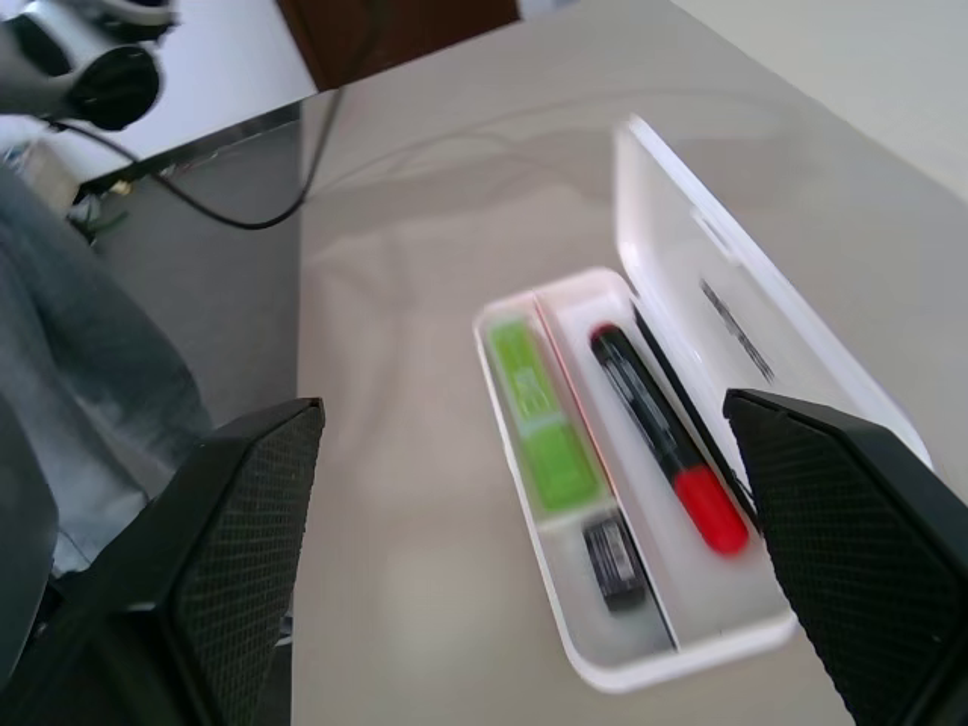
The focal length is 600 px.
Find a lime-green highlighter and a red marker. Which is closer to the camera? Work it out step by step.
Lime-green highlighter: pixel (566, 480), depth ≈ 26.3 cm
Red marker: pixel (698, 487), depth ≈ 23.7 cm
Depths: 23.7 < 26.3
Closer to the camera: red marker
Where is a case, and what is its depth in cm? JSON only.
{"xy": [714, 318], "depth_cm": 25.1}
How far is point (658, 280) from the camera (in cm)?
30.0
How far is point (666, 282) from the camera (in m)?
0.290
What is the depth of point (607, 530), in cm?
24.8
